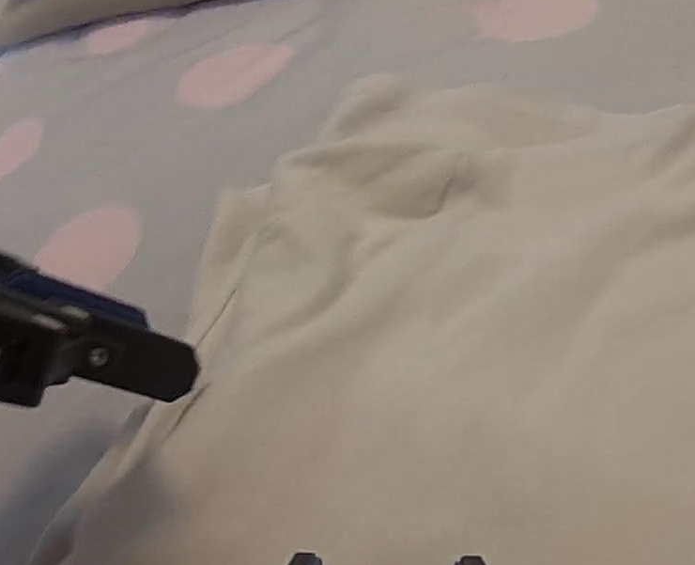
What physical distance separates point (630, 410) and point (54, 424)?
23.6 centimetres

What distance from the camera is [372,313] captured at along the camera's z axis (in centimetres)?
26.5

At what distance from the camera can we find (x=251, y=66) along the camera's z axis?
1.352ft

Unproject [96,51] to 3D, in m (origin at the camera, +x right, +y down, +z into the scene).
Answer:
(-0.186, -0.178, 0.486)

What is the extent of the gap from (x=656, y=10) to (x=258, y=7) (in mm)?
257

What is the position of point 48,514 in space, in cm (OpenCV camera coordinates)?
(-12.6, 9.1, 26.3)

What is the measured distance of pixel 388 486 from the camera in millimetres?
224

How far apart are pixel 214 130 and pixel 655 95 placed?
23.2 cm

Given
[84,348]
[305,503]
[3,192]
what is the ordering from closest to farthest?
[84,348] < [305,503] < [3,192]

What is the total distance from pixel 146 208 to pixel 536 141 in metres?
0.20

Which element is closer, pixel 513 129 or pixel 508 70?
pixel 513 129

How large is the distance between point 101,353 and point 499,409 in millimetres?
129

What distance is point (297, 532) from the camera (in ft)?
0.72

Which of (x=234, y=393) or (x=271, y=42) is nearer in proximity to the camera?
(x=234, y=393)

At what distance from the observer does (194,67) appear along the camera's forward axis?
0.43m

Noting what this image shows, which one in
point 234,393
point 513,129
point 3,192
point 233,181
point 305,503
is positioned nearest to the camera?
point 305,503

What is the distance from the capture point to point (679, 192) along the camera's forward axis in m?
0.26

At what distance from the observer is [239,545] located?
0.726ft

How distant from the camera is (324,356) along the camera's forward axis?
25.8 centimetres

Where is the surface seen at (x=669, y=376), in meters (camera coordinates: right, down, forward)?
(0.109, 0.029, 0.221)

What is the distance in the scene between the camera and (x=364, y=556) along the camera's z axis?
0.21m

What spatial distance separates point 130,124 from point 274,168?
0.13 meters

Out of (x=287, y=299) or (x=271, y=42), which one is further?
(x=271, y=42)
